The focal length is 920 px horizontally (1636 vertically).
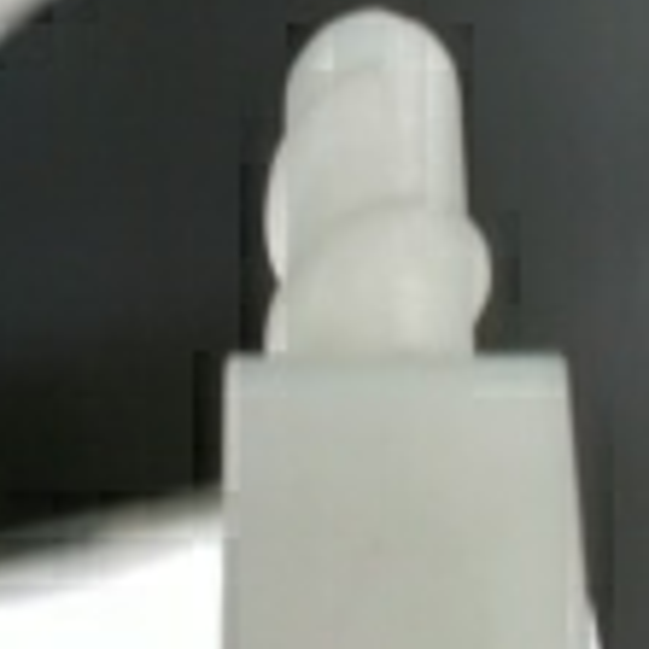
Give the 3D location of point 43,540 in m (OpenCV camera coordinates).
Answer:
(-0.059, 0.025, 0.194)

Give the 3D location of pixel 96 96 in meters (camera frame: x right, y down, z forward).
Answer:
(-0.049, -0.028, 0.201)

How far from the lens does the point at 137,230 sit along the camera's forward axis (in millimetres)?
202

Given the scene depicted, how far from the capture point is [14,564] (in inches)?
7.29

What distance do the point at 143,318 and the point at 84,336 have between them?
13mm

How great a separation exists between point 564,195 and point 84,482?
0.114 metres

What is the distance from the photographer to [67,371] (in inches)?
7.89

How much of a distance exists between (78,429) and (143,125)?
0.040m

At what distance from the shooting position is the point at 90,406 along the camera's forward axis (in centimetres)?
20.1

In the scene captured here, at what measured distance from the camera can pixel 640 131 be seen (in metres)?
0.215

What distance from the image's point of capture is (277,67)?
20.5 centimetres

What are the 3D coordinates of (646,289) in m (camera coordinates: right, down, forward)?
(0.075, -0.005, 0.215)

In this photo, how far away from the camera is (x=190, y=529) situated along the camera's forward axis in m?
0.193

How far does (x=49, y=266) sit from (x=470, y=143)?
0.094m

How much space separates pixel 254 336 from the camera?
0.204m

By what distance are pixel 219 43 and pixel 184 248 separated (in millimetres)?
27

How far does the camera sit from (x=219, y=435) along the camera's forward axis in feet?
0.669
